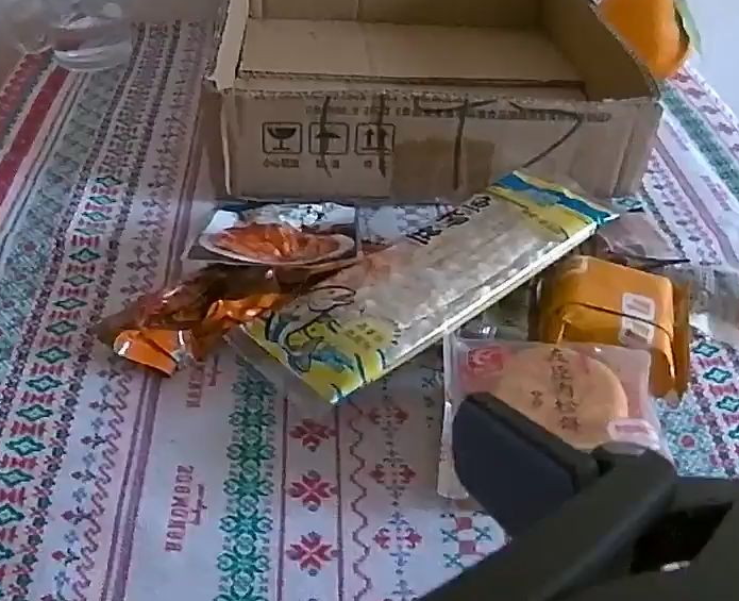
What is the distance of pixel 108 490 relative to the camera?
0.28 meters

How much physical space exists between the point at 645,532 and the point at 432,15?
574 mm

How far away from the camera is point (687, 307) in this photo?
1.169 ft

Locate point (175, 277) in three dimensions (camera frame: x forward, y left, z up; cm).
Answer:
(38.2, 9.6, 1.1)

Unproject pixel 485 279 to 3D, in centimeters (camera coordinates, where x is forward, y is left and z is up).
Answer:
(34.4, -5.1, 0.9)

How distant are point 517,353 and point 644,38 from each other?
0.36 m

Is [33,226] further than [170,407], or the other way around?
[33,226]

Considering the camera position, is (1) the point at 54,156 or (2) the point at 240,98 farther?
(1) the point at 54,156

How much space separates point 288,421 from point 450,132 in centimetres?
17.8

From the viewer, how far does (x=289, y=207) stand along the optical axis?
39.7 cm

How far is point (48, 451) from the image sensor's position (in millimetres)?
295

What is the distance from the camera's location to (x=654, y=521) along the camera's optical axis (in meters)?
0.09

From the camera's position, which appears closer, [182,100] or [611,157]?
[611,157]

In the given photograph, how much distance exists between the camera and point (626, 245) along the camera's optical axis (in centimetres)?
40.0

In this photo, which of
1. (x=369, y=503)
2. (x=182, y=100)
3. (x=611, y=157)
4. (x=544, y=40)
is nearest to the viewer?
(x=369, y=503)

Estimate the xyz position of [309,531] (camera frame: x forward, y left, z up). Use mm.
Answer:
(282, 19, -85)

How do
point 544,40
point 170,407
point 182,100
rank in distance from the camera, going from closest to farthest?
point 170,407
point 182,100
point 544,40

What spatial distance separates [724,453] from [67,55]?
516 mm

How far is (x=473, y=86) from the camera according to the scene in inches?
20.52

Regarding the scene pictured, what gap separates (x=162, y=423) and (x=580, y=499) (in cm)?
25.0

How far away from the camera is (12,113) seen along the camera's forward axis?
493 millimetres

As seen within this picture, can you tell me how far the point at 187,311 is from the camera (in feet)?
1.12

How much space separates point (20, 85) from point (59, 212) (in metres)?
0.18
